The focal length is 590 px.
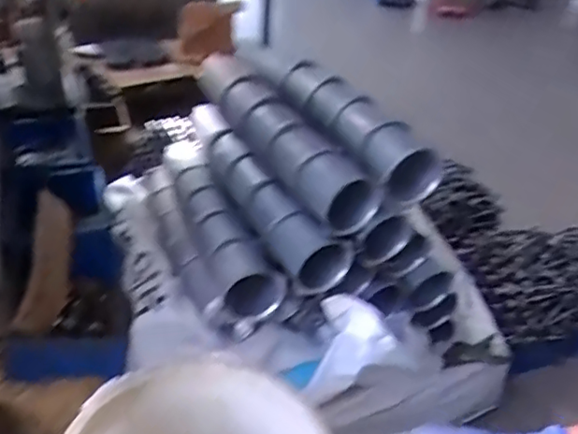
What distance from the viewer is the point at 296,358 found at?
1450 millimetres

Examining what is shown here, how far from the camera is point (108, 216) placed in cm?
190.7

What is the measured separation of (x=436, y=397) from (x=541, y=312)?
1.741 ft

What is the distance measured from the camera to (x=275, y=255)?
4.233ft

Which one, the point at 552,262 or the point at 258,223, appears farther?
the point at 552,262

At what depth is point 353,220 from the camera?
1262 mm

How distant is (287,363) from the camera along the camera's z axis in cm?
145.0

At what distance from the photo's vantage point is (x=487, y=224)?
7.112ft

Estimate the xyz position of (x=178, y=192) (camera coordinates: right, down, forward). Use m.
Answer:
(-0.298, -0.067, 1.599)

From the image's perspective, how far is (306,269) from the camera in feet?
4.12

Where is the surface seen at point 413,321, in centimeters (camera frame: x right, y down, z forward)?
(31.9, 26.6, 151.9)

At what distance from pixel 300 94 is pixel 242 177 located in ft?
0.86

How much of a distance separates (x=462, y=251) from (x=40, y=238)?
53.20 inches

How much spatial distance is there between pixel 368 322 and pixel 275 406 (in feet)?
1.05

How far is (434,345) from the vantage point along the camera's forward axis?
5.194 feet

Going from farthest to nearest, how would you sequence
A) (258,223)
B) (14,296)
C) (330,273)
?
(14,296) > (258,223) > (330,273)

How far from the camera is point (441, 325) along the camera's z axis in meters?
1.63

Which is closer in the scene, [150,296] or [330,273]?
[330,273]

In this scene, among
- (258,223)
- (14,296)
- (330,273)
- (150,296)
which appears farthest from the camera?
(14,296)

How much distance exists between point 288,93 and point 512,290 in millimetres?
985

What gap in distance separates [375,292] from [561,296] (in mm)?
836

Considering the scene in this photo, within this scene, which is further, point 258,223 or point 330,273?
point 258,223

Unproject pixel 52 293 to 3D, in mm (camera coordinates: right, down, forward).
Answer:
(-645, 208, 1625)
